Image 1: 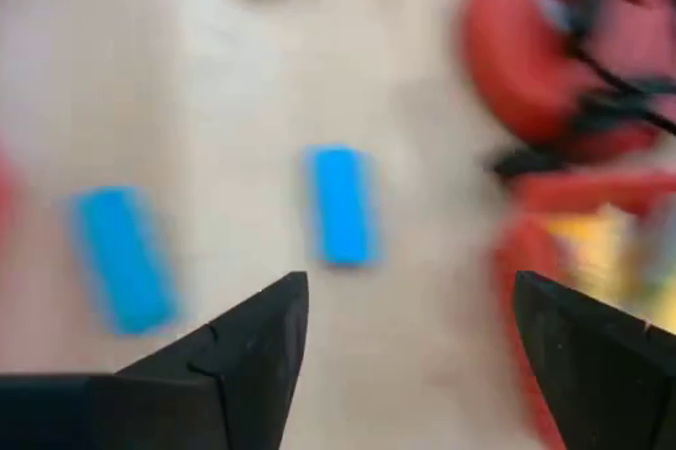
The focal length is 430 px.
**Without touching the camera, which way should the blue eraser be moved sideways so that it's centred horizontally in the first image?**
right

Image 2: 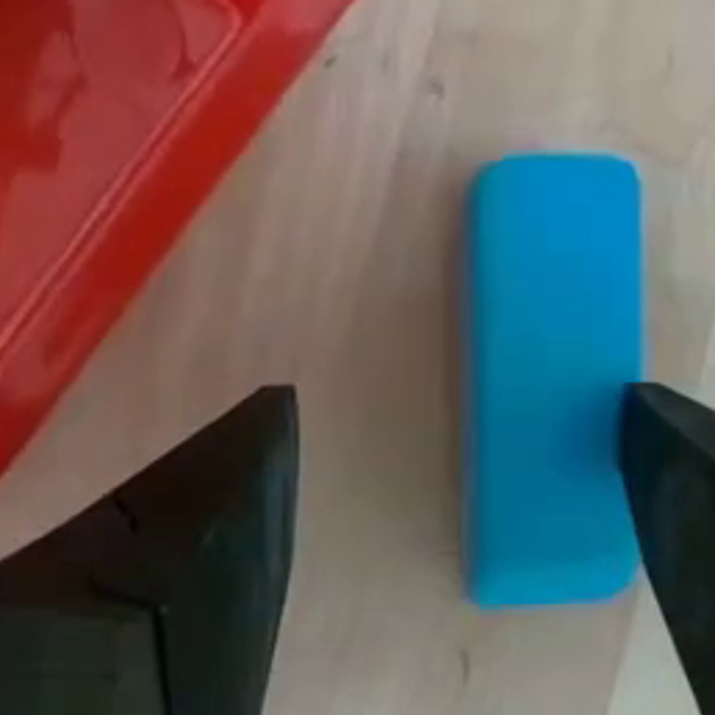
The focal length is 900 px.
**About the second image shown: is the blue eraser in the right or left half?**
right

